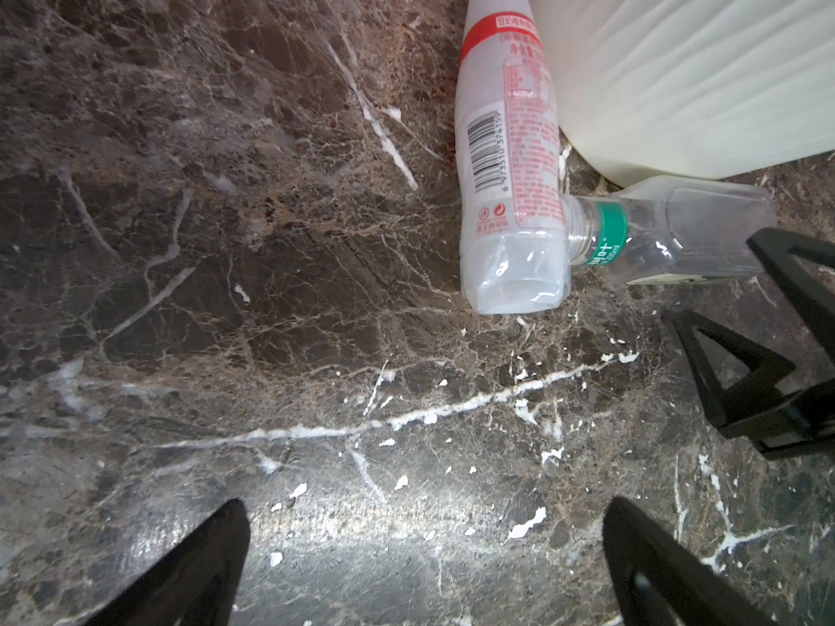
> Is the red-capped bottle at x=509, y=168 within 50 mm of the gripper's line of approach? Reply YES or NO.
NO.
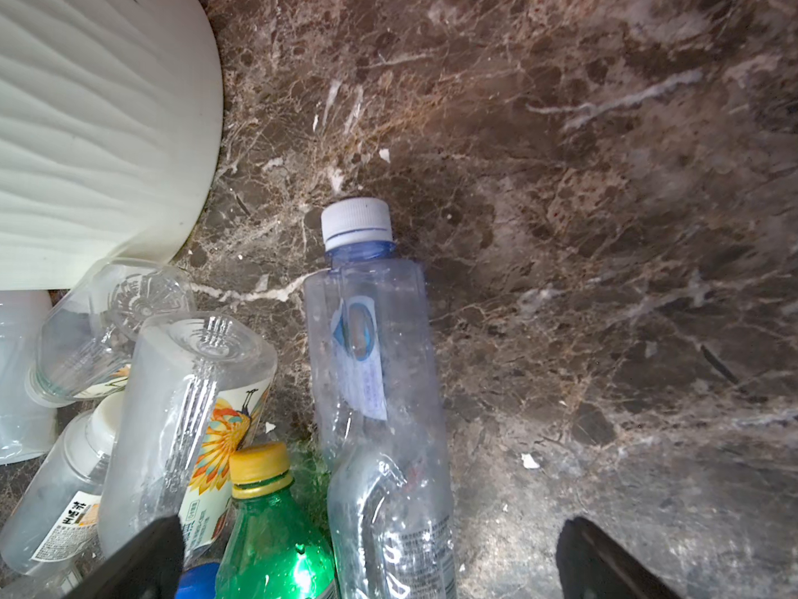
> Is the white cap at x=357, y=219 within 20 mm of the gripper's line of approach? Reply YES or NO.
NO.
